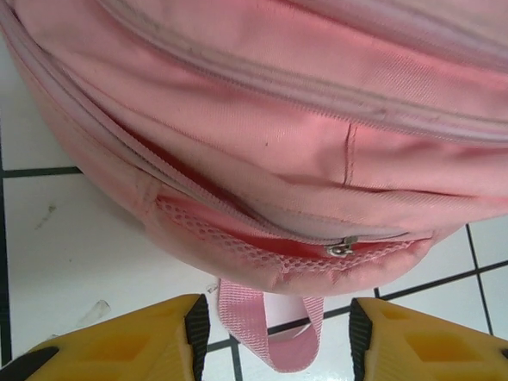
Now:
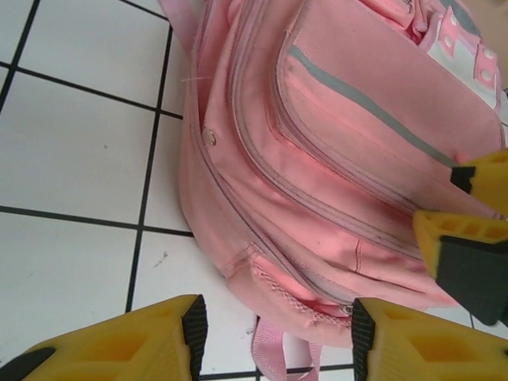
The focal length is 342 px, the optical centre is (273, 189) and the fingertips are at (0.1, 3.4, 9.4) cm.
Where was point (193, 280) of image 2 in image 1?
[105, 237]
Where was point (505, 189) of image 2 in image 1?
out of view
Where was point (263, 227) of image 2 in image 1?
[149, 137]
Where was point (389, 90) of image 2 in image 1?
out of view
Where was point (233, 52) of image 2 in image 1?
out of view
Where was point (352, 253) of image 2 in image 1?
[339, 151]
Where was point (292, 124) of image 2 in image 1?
out of view
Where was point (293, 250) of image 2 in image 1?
[215, 168]
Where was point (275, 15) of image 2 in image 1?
out of view
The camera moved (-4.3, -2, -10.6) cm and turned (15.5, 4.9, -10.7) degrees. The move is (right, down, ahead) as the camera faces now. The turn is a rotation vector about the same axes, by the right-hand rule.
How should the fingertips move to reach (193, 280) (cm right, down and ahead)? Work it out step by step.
Match in image 1: (105, 237)
Lens distortion: small
Corrected for the turn = (105, 237) rotated by (-15.5, -4.9, 10.7) degrees = (38, 302)
Shift in x = 38 − 193 = -155 px
Pixels from centre = 38 − 273 = -235 px
Depth = (focal length × move right − pixels from centre × move ahead) / shift = (342 × (-4.3) − (-235) × (-10.6)) / (-155) = (-1470.6 − 2491) / (-155) = -3961.6 / (-155) = 25.6 cm
Right of the camera = (x − centre x) × depth / focal length = (193 − 273) × 25.6 / 342 = -6.0 cm
Down from the camera = (y − centre y) × depth / focal length = (280 − 189) × 25.6 / 342 = 6.8 cm
From the fingertips = (right, down, depth) − fingertips = (-6.0, 6.8, 25.6) − (0.1, 3.4, 9.4) = (-6.1, 3.4, 16.2) cm
Between the fingers? no
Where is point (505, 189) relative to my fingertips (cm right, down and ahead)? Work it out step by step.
Match in image 1: out of view, so can't triangulate
Depth ≈ 21.9 cm
Right of the camera ≈ 15.1 cm
Down from the camera ≈ 0.0 cm
From the fingertips = (right, down, depth) − fingertips = (15.1, 0.0, 21.9) − (0.1, 3.4, 9.4) = (15.0, -3.4, 12.5) cm
Between the fingers? no
